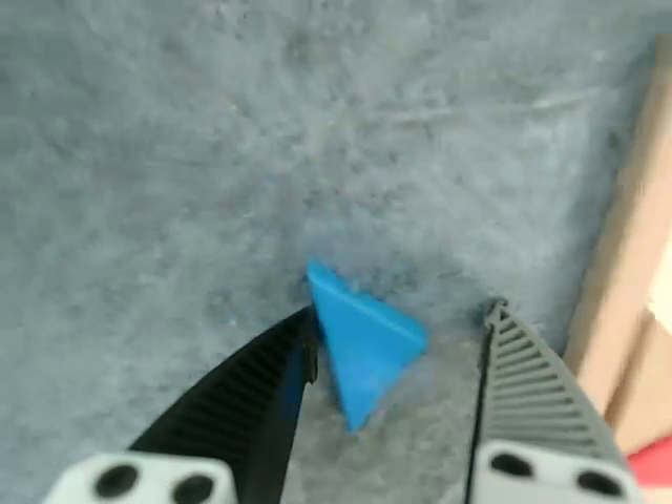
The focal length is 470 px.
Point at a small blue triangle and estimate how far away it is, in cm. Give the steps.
Position in the image: (374, 341)
Edge pixels: (328, 347), (418, 323)
Span in pixels = √((418 - 328)² + (347 - 323)²) = 93 px
Physical span ≈ 2.3 cm
Distance from the camera = focal length · physical span / span in pixels = 470 · 2.3 / 93 = 11.6 cm
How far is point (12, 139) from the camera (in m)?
0.105
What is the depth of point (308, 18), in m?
0.094
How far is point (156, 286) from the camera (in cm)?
11.8
